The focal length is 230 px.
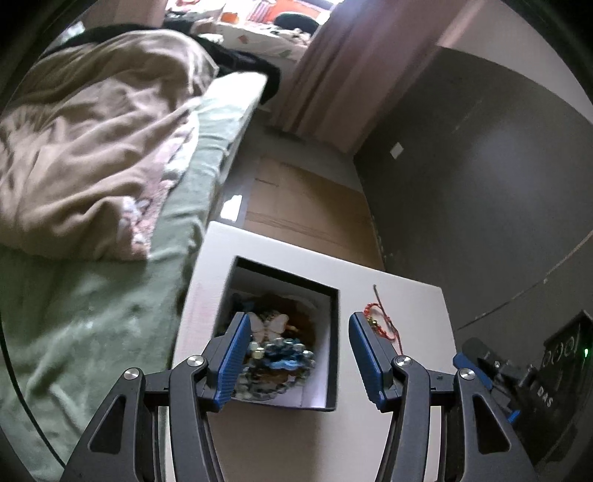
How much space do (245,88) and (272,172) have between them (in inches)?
20.91

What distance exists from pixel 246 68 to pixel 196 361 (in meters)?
1.069

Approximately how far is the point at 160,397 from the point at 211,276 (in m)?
0.173

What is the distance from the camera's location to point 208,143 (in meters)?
0.362

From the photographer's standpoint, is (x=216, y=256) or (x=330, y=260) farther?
(x=330, y=260)

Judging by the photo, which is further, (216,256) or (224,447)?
(216,256)

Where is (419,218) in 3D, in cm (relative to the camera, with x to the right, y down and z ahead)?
(53.8, -17.4, 90.6)

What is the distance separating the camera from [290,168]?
1.192 metres

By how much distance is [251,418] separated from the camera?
0.167 m

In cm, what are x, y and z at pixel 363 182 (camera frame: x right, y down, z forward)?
(42.4, -49.3, 140.0)

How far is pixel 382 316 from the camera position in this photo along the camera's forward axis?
29.9 centimetres

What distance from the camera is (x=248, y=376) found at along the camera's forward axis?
0.543ft

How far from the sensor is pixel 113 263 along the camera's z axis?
0.181 meters

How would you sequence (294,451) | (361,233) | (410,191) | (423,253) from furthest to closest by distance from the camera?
(361,233) > (410,191) > (423,253) > (294,451)

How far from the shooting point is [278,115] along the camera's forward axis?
49.06 inches

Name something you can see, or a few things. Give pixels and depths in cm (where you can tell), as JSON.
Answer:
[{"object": "green sheet", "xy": [92, 307]}, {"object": "white table", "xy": [281, 437], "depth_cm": 16.5}, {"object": "wooden floor", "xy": [303, 208], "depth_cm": 104.8}, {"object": "dark wall", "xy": [481, 184], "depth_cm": 61.0}, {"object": "beige blanket", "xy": [92, 149]}, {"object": "red string bracelet", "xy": [384, 324]}]

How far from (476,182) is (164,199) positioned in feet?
3.121

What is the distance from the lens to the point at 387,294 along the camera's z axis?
0.325m
